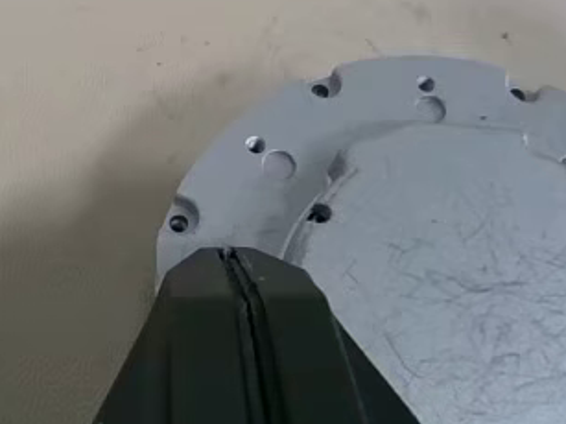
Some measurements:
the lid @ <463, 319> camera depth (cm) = 10.3
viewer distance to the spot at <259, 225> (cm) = 10.9
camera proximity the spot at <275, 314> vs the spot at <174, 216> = spot at <275, 314>
